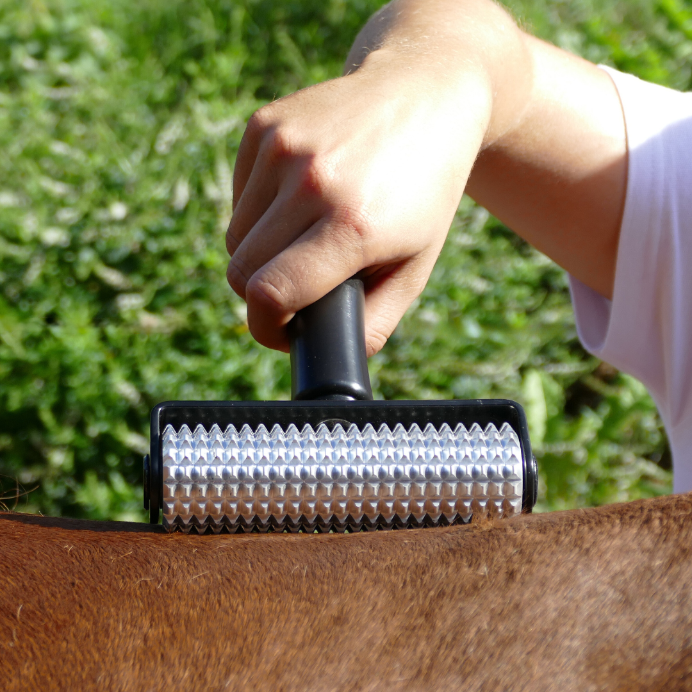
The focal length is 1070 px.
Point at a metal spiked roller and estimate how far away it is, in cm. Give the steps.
Location: (335, 448)
Edges: (147, 457), (528, 446)
Apparent size = √((528 - 147)² + (457 - 446)²) = 381 px
Actual size ≈ 12.6 cm
Depth = focal length × actual size / apparent size = 1070 × 12.6 / 381 = 35.4 cm
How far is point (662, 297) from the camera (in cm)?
51.7
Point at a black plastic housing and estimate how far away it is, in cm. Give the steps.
Location: (329, 418)
Edges: (152, 430), (526, 421)
Apparent size = √((526 - 152)² + (430 - 421)²) = 374 px
Actual size ≈ 12.7 cm
Depth = focal length × actual size / apparent size = 1070 × 12.7 / 374 = 36.3 cm
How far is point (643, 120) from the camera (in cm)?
50.4
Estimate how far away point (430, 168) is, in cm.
39.0
